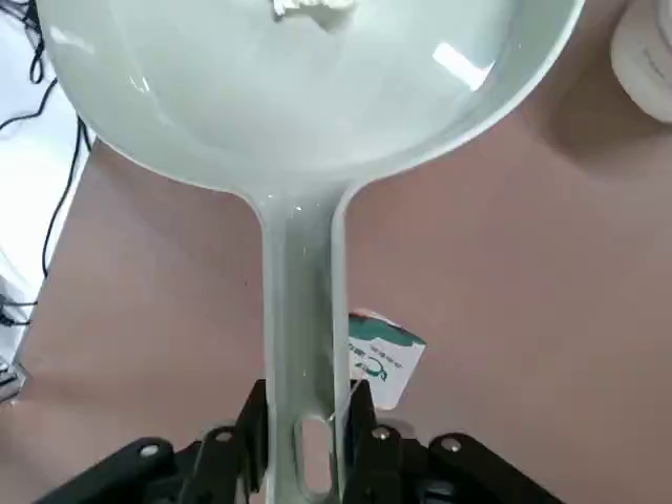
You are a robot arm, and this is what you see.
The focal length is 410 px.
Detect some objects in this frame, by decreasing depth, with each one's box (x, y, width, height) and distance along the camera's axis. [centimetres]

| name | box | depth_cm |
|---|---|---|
| white and green packet | [349, 310, 77, 101] | 48.8 |
| white bottle | [611, 0, 61, 124] | 27.4 |

